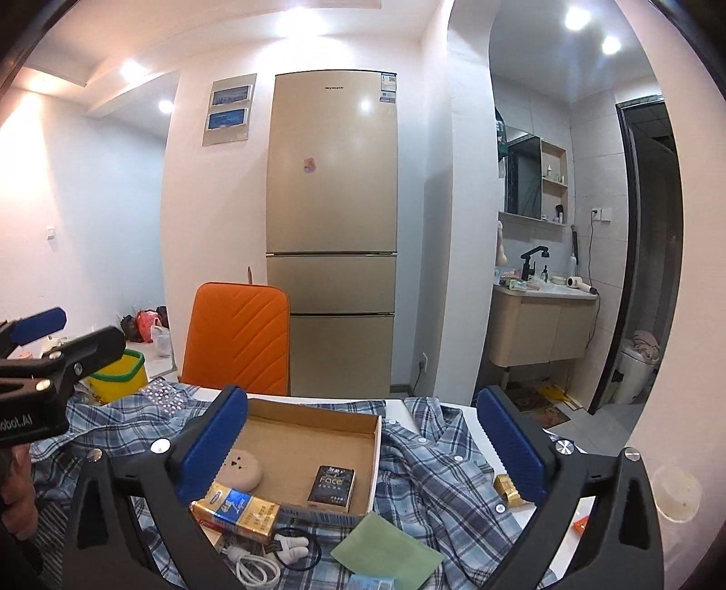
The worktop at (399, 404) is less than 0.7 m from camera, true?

Yes

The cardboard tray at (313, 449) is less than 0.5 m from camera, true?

Yes

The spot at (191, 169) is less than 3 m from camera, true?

Yes

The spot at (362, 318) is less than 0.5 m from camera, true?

No

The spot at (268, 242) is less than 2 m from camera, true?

Yes

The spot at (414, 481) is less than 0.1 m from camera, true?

No

